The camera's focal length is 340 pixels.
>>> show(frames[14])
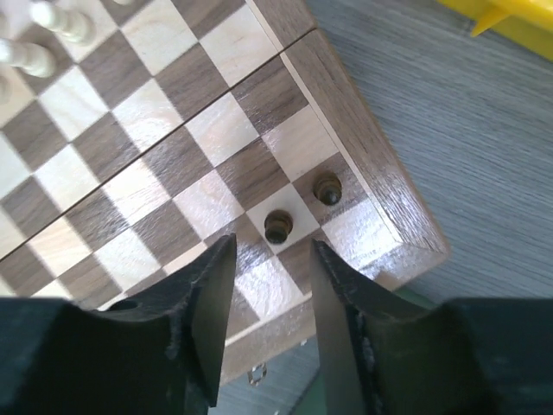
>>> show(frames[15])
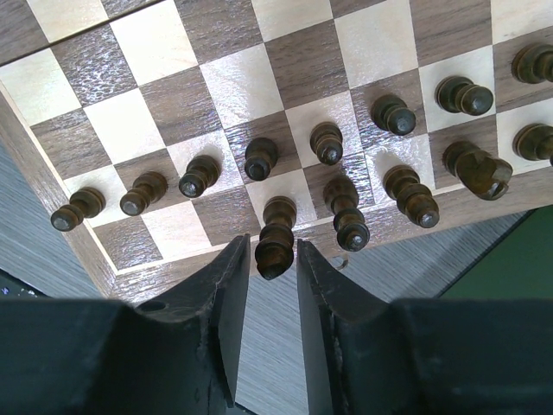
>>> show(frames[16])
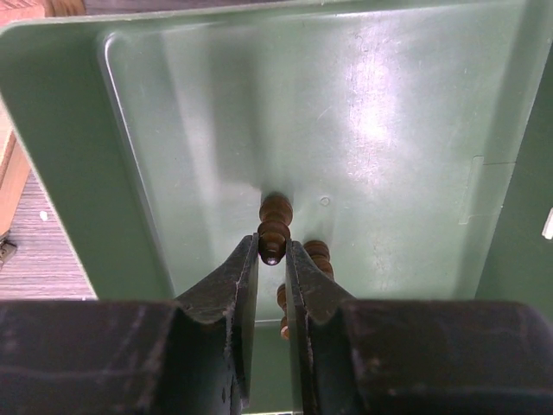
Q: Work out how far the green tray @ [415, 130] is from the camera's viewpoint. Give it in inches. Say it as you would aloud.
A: Six inches.
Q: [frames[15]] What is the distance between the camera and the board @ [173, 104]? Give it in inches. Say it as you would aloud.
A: Six inches.
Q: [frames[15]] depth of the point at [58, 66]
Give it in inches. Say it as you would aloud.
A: Six inches.
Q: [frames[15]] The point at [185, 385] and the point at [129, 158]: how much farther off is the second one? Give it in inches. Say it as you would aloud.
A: Four inches.
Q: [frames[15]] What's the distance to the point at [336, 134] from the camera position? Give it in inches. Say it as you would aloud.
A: Six inches.
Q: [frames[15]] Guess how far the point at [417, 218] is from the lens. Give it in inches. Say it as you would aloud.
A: Five inches.
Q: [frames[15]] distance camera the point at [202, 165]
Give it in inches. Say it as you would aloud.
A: Six inches.
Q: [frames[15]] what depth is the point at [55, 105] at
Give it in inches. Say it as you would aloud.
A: Six inches.
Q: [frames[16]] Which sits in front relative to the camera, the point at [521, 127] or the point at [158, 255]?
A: The point at [521, 127].
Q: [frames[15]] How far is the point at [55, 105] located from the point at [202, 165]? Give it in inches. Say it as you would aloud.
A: Three inches.
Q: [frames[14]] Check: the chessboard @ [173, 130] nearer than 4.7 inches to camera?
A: No.
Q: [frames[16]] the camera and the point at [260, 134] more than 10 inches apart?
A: No.
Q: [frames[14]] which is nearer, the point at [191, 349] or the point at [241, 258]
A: The point at [191, 349].
